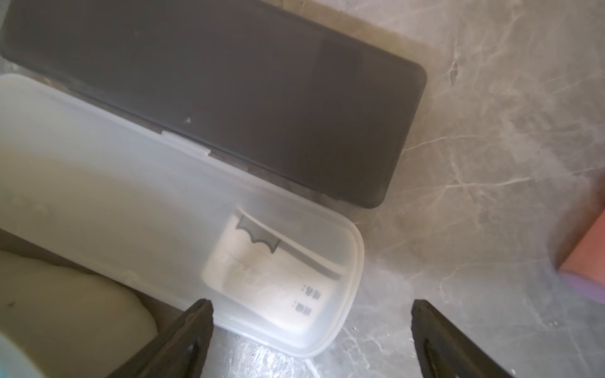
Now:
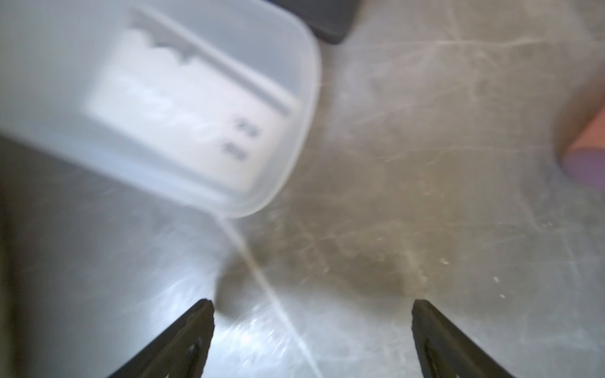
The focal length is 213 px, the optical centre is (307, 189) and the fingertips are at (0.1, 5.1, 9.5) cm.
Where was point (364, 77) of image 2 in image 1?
[390, 216]
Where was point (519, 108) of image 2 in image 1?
[517, 231]
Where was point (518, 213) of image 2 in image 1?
[526, 315]
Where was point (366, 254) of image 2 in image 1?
[400, 352]
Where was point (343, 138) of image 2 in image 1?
[377, 260]
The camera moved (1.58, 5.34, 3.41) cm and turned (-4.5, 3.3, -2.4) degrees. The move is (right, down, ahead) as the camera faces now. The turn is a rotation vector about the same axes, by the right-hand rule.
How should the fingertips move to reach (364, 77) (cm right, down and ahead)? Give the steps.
Match in image 1: (390, 216)
Lens distortion: small
With the camera's turn undone = (390, 216) rotated by (4.5, -3.3, 2.4) degrees = (375, 202)
Disparity in y = 202 - 77 = 125 px
Pixels from centre = 202 - 189 = 13 px
Depth = (focal length * move down - pixels from centre * move ahead) / disparity = (213 * 5.34 - 13 * 3.41) / 125 = (1137.42 - 44.33) / 125 = 1093.09 / 125 = 8.7 cm
Right of the camera ≈ 2.3 cm
Down from the camera ≈ -4.3 cm
Offset = (right, down, depth) - fingertips = (2.3, -4.3, 8.7) - (0.1, 5.1, 9.5) = (2.2, -9.4, -0.8) cm
If I closed now, would that point be between the fingertips? no
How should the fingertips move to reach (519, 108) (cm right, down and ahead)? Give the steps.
Match in image 1: (517, 231)
Lens distortion: small
With the camera's turn undone = (517, 231) rotated by (4.5, -3.3, 2.4) degrees = (490, 220)
Disparity in y = 220 - 108 = 112 px
Pixels from centre = 220 - 189 = 31 px
Depth = (focal length * move down - pixels from centre * move ahead) / disparity = (213 * 5.34 - 31 * 3.41) / 112 = (1137.42 - 105.71) / 112 = 1031.71 / 112 = 9.2 cm
Right of the camera ≈ 9.2 cm
Down from the camera ≈ -3.3 cm
Offset = (right, down, depth) - fingertips = (9.2, -3.3, 9.2) - (0.1, 5.1, 9.5) = (9.1, -8.4, -0.3) cm
If I closed now, would that point be between the fingertips? no
